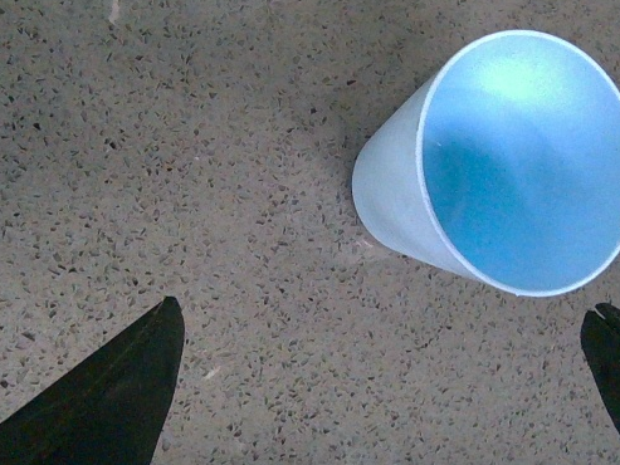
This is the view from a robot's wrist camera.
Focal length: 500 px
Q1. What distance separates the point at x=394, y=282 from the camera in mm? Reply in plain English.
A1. Roughly 215 mm from the viewpoint.

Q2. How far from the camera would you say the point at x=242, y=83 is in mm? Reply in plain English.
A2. Roughly 201 mm.

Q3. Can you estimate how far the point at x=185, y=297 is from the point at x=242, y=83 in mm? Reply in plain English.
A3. Best guess: 87 mm.

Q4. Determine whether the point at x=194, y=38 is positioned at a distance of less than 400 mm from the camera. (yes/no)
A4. yes

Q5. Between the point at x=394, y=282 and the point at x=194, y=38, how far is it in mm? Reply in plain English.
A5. I'd say 129 mm.

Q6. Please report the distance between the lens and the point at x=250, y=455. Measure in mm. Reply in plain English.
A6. Depth: 197 mm.

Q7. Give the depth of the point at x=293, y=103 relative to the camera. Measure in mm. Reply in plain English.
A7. 206 mm.

